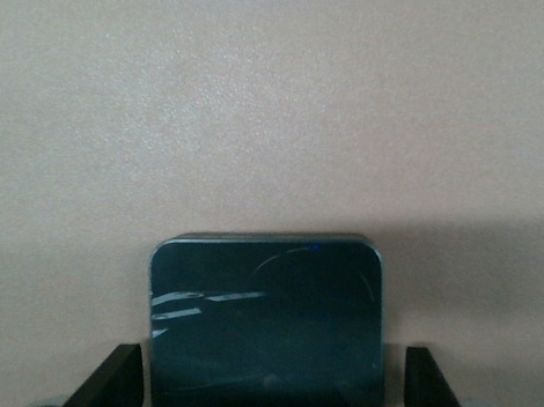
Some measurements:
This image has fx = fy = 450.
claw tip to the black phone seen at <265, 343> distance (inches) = 1.0
